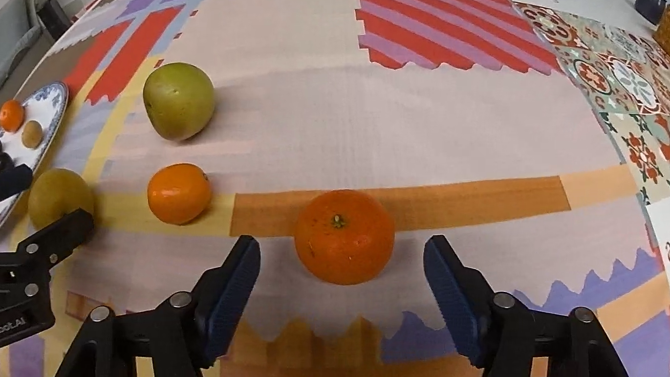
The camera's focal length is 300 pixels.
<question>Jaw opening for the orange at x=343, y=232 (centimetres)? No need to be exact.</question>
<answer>4 cm.</answer>
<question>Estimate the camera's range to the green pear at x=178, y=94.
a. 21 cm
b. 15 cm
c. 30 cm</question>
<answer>b.</answer>
